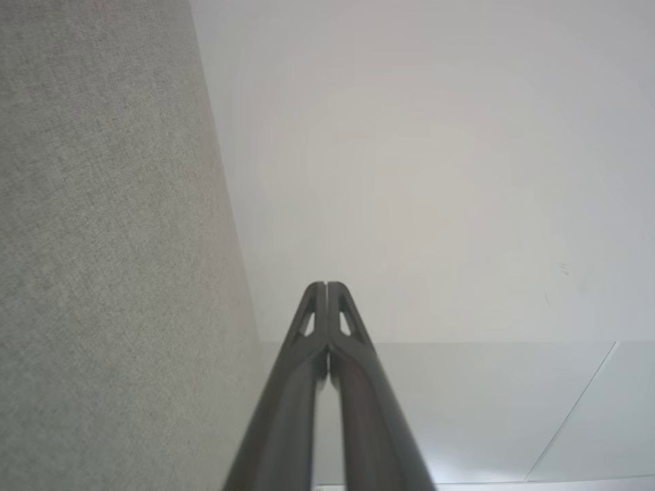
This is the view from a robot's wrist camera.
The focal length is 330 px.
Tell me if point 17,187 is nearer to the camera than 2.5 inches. nope
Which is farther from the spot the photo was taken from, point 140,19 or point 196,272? point 196,272
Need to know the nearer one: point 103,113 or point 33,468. point 33,468
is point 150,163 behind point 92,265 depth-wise yep
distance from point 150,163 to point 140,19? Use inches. 3.9 inches
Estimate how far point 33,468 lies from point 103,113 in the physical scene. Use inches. 7.2 inches
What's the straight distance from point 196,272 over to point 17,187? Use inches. 7.3 inches
